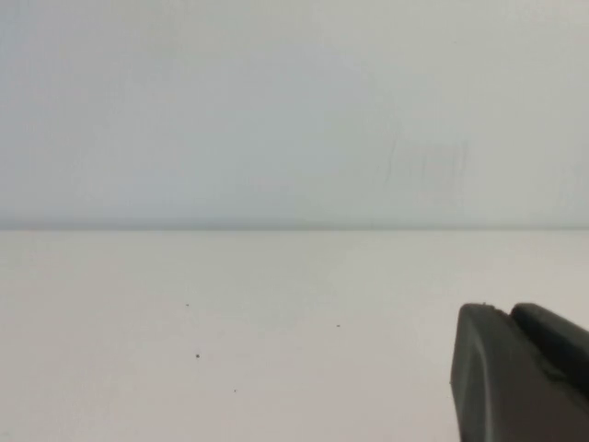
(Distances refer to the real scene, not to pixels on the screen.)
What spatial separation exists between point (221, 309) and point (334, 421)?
0.618 feet

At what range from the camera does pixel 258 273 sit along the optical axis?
631 mm

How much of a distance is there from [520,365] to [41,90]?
0.68 m

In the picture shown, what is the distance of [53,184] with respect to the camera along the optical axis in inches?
27.76

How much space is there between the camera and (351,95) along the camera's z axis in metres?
0.68

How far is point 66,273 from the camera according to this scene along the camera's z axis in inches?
24.31

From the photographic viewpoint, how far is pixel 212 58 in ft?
2.13

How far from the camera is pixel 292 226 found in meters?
0.75

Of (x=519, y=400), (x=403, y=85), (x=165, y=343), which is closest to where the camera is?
(x=519, y=400)

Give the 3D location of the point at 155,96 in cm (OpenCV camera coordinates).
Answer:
(-16.1, -15.8, 66.4)

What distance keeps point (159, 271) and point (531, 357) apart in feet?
1.89

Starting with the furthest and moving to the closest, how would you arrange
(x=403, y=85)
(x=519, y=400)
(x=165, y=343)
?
(x=403, y=85) > (x=165, y=343) > (x=519, y=400)

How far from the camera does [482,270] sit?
0.66 meters

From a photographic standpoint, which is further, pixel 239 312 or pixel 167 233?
pixel 167 233

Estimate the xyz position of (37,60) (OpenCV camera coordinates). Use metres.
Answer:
(-0.290, -0.192, 0.640)

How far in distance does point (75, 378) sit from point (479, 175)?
0.55 m

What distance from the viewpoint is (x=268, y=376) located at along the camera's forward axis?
449mm

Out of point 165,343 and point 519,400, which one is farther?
point 165,343

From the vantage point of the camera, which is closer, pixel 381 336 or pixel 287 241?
pixel 381 336

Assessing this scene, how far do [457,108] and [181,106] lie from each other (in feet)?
1.12

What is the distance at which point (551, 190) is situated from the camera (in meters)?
0.76

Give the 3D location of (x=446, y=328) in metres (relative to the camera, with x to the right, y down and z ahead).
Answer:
(0.148, 0.095, 0.530)

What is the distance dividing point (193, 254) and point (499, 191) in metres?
0.42
